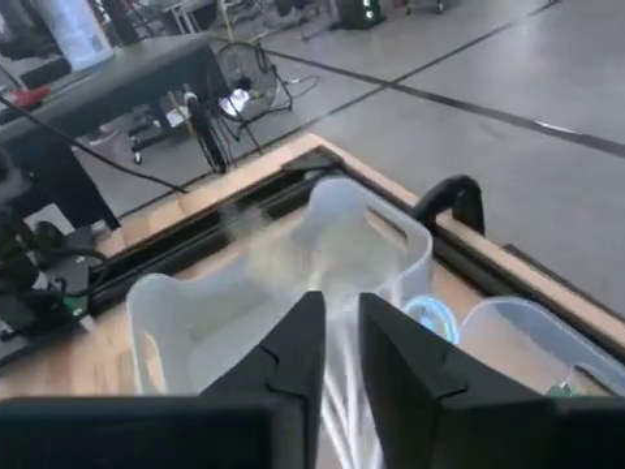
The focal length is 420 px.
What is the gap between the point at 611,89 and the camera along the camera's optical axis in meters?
2.180

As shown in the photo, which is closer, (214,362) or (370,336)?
(370,336)

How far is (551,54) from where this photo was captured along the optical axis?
8.847 feet

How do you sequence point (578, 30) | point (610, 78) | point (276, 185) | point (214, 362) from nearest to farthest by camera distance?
point (214, 362), point (276, 185), point (610, 78), point (578, 30)

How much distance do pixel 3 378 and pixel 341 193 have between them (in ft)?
1.244

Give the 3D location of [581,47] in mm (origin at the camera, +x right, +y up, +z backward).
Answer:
(1671, 1163, -2647)

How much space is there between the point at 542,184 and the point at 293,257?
173.0cm

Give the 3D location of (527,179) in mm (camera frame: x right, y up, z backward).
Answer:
(921, 237, -1823)

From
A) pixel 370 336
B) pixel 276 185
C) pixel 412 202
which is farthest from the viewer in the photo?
pixel 276 185

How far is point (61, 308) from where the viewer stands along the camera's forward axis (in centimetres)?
42.6

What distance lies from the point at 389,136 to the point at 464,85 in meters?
0.699

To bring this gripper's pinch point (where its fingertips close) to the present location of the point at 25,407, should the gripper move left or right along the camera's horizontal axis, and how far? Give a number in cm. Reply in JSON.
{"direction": "left", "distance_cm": 3.2}

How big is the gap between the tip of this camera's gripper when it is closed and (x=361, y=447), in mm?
108

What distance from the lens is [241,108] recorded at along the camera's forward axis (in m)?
3.062

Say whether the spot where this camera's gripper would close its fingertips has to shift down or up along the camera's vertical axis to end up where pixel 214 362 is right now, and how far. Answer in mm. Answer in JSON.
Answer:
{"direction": "down", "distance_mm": 84}

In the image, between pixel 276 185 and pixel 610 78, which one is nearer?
pixel 276 185

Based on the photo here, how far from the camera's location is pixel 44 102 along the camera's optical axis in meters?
0.755

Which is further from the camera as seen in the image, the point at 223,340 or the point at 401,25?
the point at 401,25

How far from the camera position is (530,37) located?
303.1 cm

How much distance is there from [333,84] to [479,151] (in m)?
1.676

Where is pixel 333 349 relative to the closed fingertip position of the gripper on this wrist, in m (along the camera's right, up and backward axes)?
(0.003, -0.042, -0.112)

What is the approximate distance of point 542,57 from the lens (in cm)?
270.9

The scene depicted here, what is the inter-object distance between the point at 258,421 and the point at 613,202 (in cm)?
190.3

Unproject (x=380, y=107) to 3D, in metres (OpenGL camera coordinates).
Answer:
(0.456, 0.852, -2.844)

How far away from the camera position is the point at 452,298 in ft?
1.034

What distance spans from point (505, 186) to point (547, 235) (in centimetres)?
34.7

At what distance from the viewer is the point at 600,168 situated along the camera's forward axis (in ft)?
5.699
